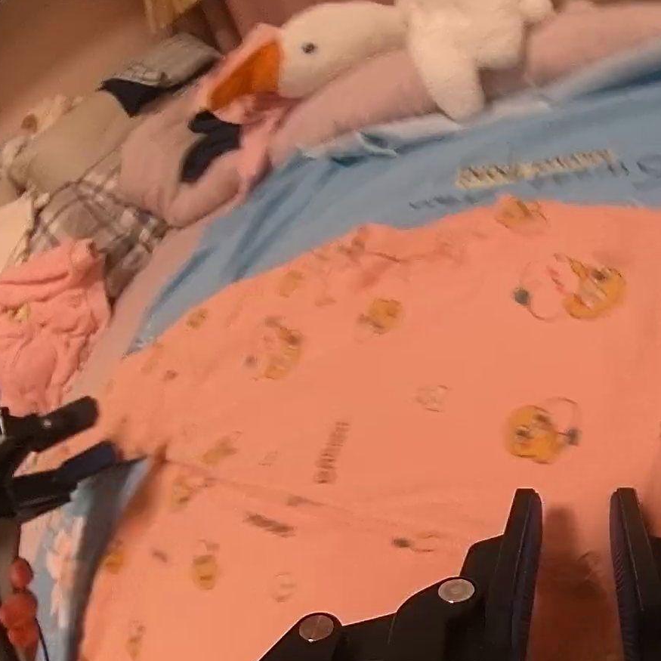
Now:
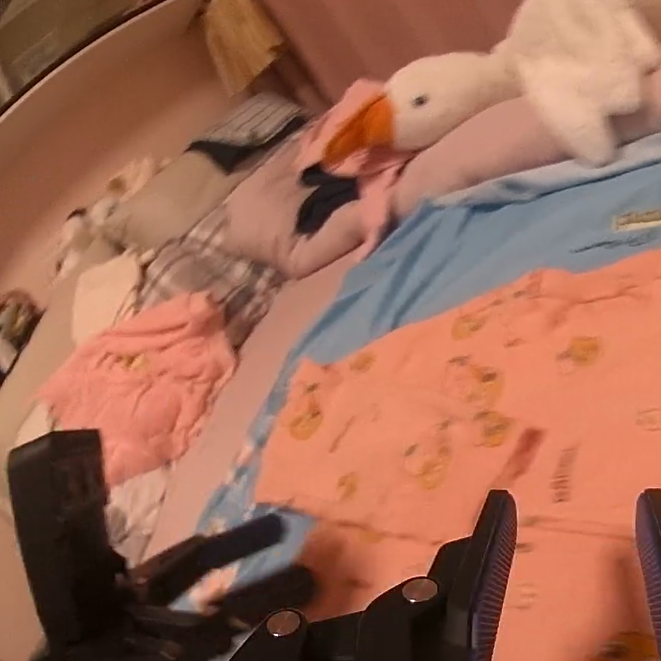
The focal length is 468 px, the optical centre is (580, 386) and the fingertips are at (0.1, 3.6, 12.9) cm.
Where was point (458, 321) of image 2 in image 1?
[285, 278]
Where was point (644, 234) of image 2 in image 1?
[484, 191]
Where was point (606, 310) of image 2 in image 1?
[419, 270]
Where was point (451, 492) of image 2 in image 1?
[234, 463]
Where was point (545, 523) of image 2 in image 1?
[306, 506]
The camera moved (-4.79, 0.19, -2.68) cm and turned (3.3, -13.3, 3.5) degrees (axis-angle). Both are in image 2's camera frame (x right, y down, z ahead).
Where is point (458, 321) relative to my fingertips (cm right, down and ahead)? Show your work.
Same point in image 1: (285, 278)
Lens distortion: too large to triangulate
Depth ≈ 33.6 cm
Right of the camera ≈ -9.1 cm
Down from the camera ≈ -4.8 cm
Offset = (right, down, depth) − fingertips = (-9.1, -4.8, 33.6) − (0.1, 3.6, 12.9) = (-9.2, -8.4, 20.7) cm
Is that point where the fingertips would close? no
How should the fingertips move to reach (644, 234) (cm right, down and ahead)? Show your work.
Same point in image 1: (484, 191)
Lens distortion: too large to triangulate
Depth ≈ 31.9 cm
Right of the camera ≈ 4.5 cm
Down from the camera ≈ -10.8 cm
Offset = (right, down, depth) − fingertips = (4.5, -10.8, 31.9) − (0.1, 3.6, 12.9) = (4.4, -14.4, 19.0) cm
Is that point where the fingertips would close? no
